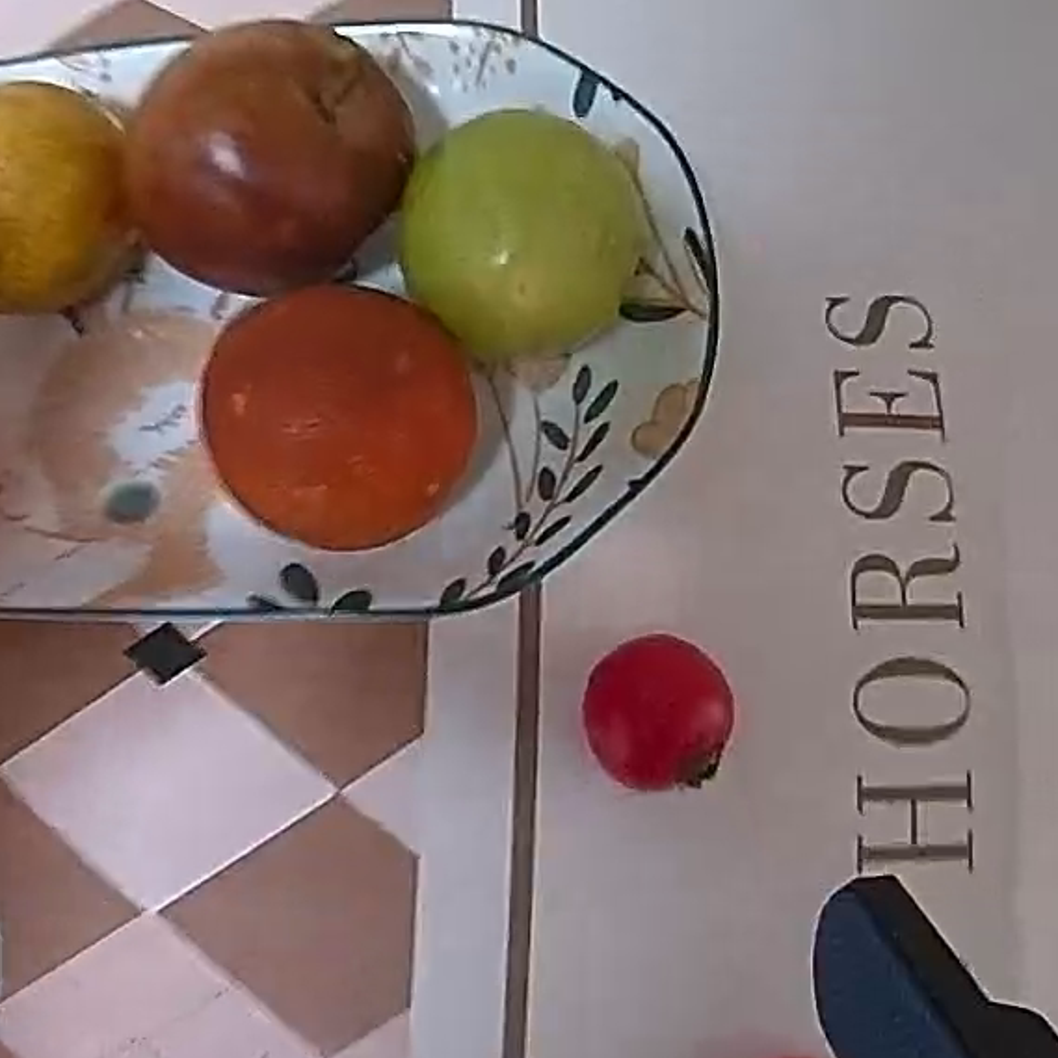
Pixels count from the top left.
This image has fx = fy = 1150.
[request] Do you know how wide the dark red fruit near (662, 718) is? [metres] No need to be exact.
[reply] 0.03 metres
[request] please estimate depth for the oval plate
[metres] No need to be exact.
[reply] 0.27 metres
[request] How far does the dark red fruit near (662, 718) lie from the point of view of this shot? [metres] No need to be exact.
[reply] 0.22 metres
